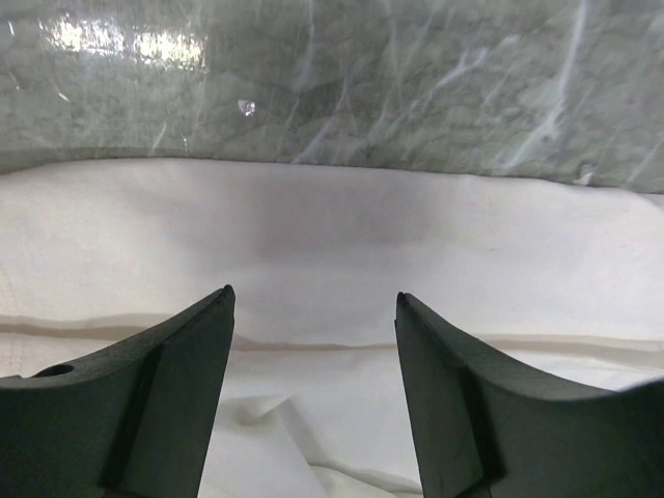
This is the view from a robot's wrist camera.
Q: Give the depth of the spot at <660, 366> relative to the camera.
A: 28.3 cm
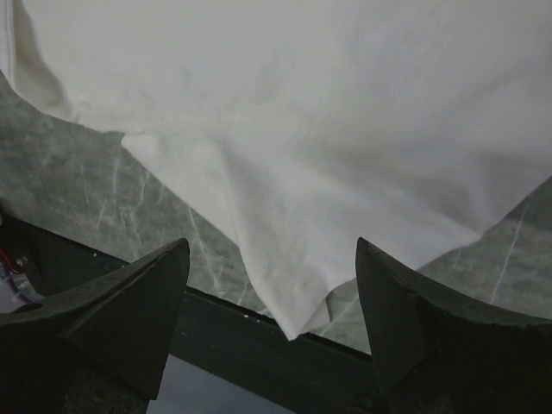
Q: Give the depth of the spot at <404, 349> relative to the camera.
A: 8.7 cm
